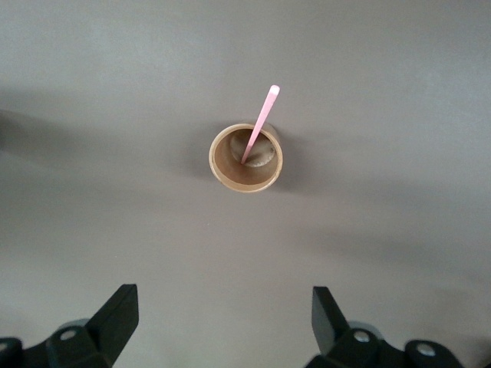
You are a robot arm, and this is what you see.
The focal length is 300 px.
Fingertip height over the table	12 in
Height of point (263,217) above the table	0 in
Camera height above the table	18 in
